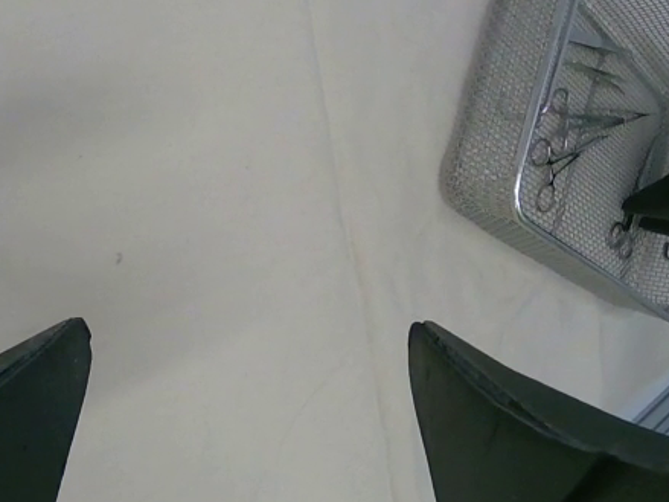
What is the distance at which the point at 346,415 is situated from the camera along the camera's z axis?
0.417 meters

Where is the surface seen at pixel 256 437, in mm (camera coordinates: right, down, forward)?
(-49, 116, 367)

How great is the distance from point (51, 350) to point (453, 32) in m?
0.401

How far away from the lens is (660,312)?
60.4 cm

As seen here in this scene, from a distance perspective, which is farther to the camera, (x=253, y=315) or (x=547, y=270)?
(x=547, y=270)

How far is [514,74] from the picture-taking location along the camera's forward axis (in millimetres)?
436

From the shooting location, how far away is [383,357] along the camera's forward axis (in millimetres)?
435

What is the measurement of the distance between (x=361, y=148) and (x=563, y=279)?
0.929 feet

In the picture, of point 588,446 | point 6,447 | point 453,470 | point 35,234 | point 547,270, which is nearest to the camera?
point 588,446

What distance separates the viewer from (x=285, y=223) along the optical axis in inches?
14.37

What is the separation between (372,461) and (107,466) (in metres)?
0.204

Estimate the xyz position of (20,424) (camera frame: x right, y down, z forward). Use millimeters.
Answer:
(-57, 31, 102)

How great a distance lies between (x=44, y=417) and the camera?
0.113 meters

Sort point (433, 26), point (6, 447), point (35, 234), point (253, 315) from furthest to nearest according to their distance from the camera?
point (433, 26) > point (253, 315) > point (35, 234) > point (6, 447)

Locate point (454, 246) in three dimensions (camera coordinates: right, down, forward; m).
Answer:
(0.091, -0.003, 0.473)

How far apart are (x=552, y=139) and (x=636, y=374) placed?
1.092 feet

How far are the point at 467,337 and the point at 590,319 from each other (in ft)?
0.646

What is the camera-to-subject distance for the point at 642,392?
2.395ft

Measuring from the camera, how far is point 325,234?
386 millimetres

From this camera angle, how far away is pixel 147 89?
29.9 cm

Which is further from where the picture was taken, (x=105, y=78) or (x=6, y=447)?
(x=105, y=78)

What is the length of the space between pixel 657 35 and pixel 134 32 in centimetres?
50.7

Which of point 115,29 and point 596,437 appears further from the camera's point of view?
point 115,29
